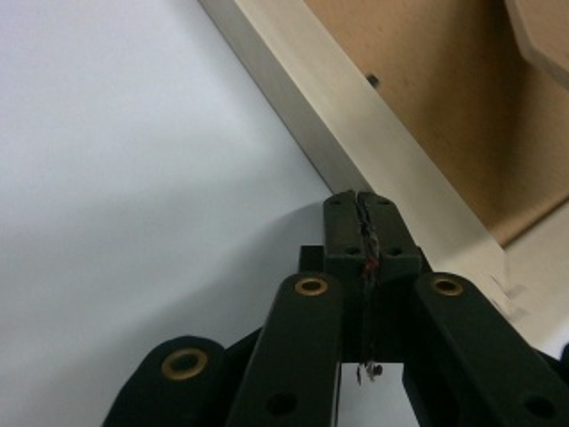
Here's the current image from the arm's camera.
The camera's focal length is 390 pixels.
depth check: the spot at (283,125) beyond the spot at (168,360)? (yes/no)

yes

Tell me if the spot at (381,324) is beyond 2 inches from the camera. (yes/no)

yes

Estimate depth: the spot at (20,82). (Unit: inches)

5.2 inches

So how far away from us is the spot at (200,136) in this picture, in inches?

5.4 inches

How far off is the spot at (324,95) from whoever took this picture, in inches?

5.1 inches

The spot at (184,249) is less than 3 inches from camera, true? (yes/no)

no

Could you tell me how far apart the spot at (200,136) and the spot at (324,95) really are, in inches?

1.8 inches

